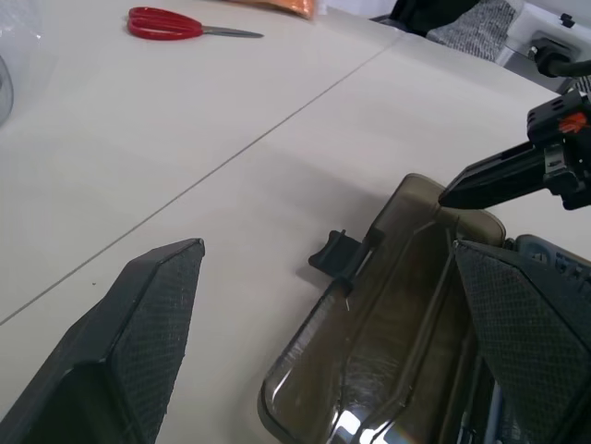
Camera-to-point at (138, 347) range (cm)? Estimated at 6.3 centimetres.
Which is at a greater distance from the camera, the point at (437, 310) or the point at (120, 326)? The point at (437, 310) lies farther out.
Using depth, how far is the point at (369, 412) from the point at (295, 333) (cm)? roughly 4.7 centimetres
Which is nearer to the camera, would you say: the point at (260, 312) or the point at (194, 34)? Closer: the point at (260, 312)
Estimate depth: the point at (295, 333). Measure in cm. Close to 17.5 centimetres.
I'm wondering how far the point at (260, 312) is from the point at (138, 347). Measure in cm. I'd say 12.6 centimetres.
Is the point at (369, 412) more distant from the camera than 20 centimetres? No.
